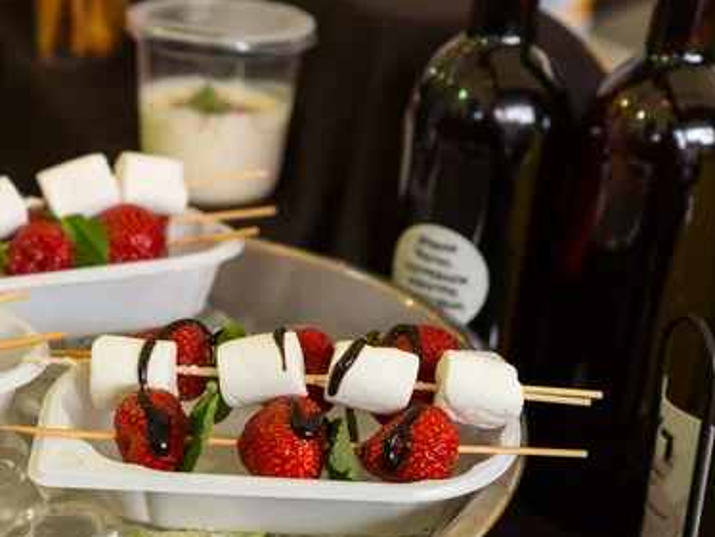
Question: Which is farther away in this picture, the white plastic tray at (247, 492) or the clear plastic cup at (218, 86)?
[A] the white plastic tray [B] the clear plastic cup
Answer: [B]

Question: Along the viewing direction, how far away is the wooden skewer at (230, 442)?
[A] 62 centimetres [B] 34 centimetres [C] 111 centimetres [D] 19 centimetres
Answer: [A]

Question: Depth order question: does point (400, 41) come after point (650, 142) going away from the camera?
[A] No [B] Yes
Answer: [B]

